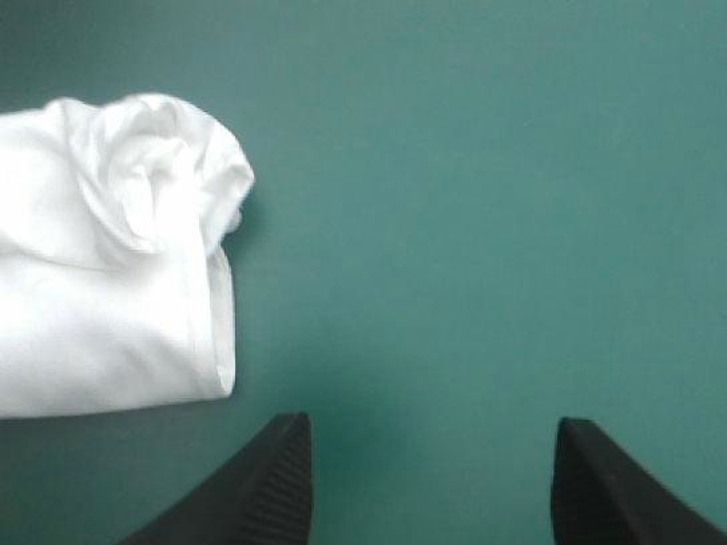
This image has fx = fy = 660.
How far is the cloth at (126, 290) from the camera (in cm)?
25.3
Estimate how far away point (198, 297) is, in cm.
25.3
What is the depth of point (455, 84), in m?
0.32
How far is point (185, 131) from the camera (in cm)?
25.8
